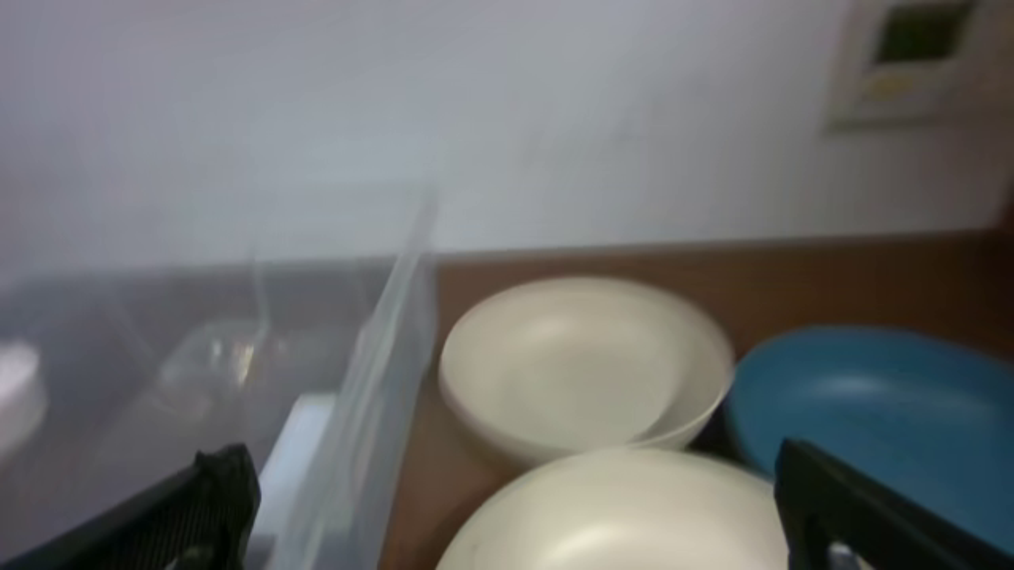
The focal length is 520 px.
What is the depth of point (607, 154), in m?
0.584
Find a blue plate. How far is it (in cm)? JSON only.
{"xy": [881, 393], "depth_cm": 35.6}
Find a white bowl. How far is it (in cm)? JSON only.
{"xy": [587, 361], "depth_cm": 43.0}
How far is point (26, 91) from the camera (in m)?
0.571
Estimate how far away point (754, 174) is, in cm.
58.7
